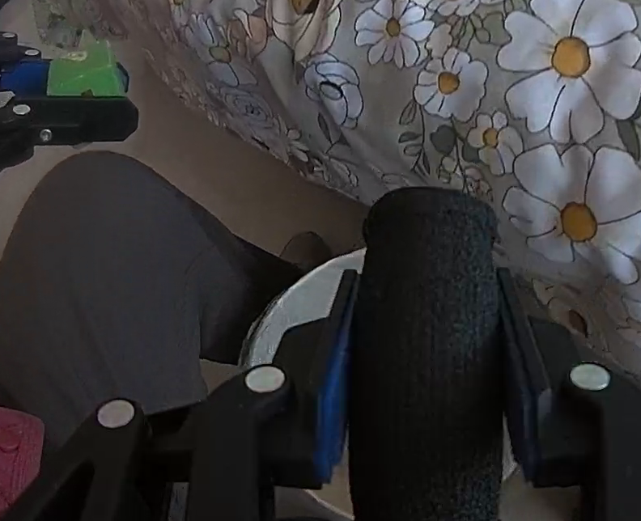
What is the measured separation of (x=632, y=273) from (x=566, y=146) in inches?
2.74

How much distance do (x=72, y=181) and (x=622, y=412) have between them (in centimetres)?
39.6

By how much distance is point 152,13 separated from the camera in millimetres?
445

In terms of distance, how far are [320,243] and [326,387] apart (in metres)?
0.720

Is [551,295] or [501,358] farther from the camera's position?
[551,295]

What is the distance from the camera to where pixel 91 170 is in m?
0.378

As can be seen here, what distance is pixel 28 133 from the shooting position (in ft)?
0.511

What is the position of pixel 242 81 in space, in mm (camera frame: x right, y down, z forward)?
(-75, -158, 426)

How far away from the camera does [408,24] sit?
243 mm

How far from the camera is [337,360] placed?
0.092 meters

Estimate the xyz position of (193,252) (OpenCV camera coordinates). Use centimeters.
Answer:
(-11.5, -0.5, 43.8)

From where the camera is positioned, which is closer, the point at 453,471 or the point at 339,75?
the point at 453,471

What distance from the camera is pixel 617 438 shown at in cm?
6.0

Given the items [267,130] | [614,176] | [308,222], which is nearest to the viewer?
[614,176]

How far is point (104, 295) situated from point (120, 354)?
4.4 centimetres

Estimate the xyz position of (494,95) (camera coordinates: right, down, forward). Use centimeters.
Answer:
(8.3, -7.9, 21.8)

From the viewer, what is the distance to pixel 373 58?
27.1cm

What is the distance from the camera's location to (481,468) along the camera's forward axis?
0.275 ft

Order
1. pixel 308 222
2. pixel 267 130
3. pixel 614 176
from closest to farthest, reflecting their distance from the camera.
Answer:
pixel 614 176
pixel 267 130
pixel 308 222

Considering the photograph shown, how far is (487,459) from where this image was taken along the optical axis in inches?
3.34

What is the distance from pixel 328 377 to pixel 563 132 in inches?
6.92

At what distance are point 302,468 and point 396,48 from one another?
23.8cm

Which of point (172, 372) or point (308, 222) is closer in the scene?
point (172, 372)
